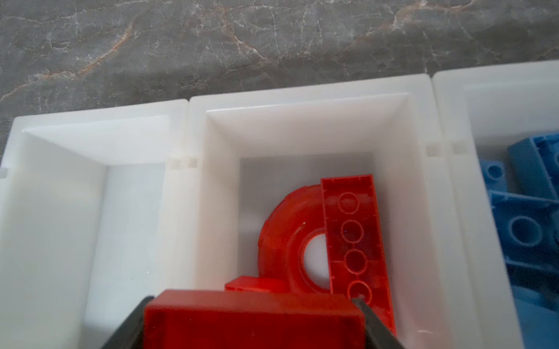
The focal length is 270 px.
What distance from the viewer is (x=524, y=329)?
12.2cm

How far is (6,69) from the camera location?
273 millimetres

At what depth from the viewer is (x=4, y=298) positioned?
0.14 m

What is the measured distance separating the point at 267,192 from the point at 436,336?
0.12 metres

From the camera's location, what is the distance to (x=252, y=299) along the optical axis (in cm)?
8.7

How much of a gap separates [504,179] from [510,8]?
5.52 inches

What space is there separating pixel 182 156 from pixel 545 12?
11.02 inches

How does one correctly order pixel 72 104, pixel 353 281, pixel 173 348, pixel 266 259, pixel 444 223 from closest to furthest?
pixel 173 348 → pixel 444 223 → pixel 353 281 → pixel 266 259 → pixel 72 104

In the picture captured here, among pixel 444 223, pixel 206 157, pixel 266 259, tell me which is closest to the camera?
pixel 444 223

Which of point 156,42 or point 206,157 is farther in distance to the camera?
point 156,42

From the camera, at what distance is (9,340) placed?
0.15m

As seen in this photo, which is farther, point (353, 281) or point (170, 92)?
point (170, 92)

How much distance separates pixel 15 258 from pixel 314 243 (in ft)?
0.60

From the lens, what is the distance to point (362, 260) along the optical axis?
169 mm

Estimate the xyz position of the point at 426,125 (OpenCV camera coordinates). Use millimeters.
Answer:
(64, -21, 126)

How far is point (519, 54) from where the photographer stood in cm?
21.0

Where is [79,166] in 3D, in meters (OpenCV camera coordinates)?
(-0.154, -0.006, 0.195)

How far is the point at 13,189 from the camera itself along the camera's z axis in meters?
0.15

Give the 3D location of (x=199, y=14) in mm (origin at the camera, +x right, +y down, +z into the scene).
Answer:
(-81, -151, 255)

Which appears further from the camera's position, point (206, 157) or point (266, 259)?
point (266, 259)

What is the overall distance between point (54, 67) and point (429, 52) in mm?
363

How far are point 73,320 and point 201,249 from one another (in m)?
0.14

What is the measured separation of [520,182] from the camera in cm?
18.0
